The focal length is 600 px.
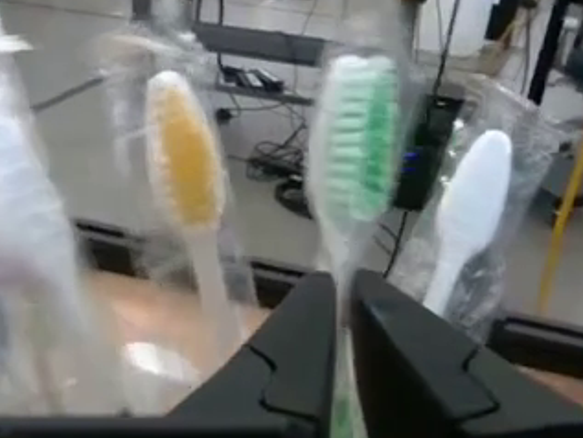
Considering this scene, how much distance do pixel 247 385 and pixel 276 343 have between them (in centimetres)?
1.1

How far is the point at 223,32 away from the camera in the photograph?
99.40 inches

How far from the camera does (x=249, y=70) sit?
2.787 metres

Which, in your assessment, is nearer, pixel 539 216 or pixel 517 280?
pixel 517 280

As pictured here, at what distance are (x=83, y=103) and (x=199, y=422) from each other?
3095 millimetres

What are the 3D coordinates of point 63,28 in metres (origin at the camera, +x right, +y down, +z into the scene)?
(-1.571, -1.309, 3.994)

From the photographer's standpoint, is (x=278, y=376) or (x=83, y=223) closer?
(x=278, y=376)

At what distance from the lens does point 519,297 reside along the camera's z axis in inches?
74.54

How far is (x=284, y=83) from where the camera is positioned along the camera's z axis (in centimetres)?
276.6

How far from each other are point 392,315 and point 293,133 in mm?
2785

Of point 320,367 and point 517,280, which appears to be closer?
point 320,367

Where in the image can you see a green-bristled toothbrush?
(355,135)

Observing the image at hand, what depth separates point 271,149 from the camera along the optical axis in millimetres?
2654

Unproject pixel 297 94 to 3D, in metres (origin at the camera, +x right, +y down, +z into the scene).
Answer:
(0.023, -0.580, 2.754)

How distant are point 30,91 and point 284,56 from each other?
1.391 meters

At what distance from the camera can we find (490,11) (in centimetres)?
487.7

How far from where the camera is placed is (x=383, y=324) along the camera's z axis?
8.3 cm

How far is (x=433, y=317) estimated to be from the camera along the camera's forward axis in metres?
0.084
